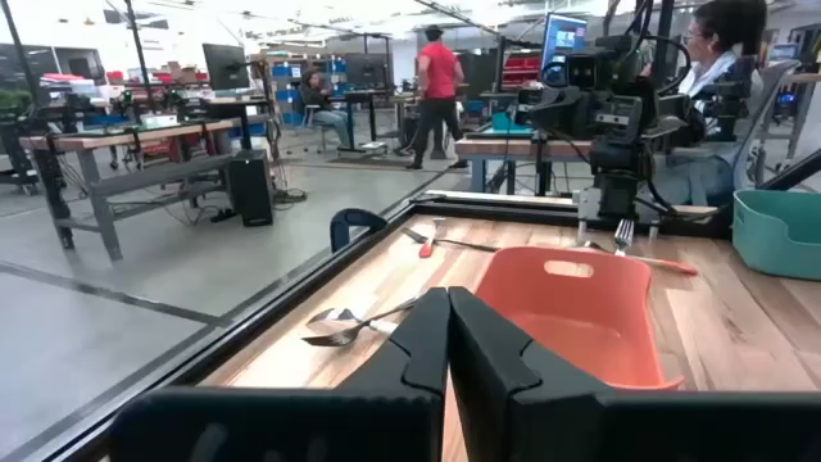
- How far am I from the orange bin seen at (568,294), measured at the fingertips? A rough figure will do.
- 0.36 metres
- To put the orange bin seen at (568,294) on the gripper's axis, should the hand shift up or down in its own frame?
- down
